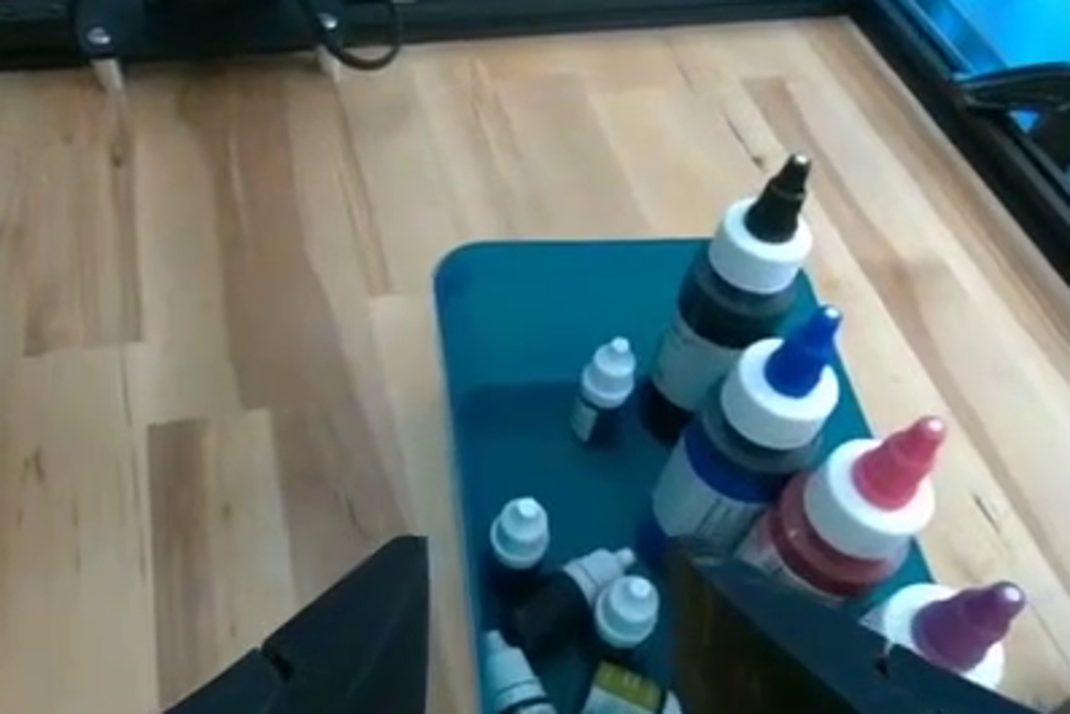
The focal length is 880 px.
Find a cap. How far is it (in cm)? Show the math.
Position in the image: (629, 604)
Endpoints: (627, 577), (627, 647)
Span in the image = 647 − 577 = 70 px
Actual span ≈ 2.0 cm
Distance = focal length × actual span / span in the image = 880 × 2.0 / 70 = 25.1 cm
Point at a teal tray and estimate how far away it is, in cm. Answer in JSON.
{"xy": [532, 297], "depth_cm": 30.7}
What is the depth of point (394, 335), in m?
0.35
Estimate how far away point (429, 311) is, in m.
0.36
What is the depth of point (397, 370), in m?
0.34
